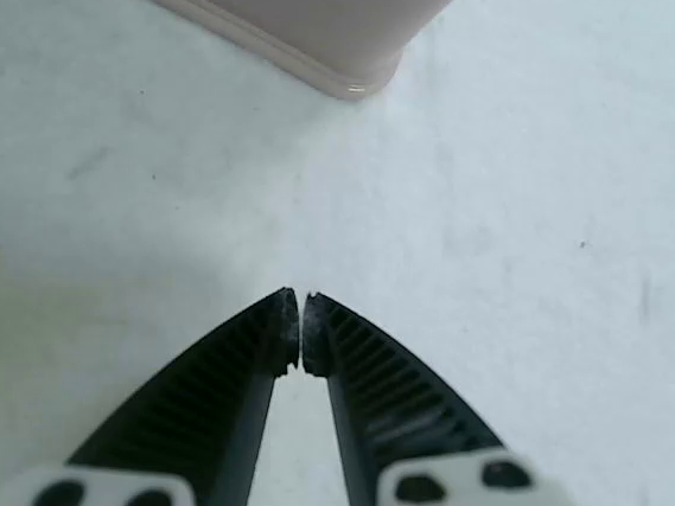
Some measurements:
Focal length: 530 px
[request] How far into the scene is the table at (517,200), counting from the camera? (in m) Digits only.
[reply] 0.196
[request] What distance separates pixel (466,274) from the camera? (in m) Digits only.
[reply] 0.183
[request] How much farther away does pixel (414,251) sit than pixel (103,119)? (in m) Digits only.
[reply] 0.024
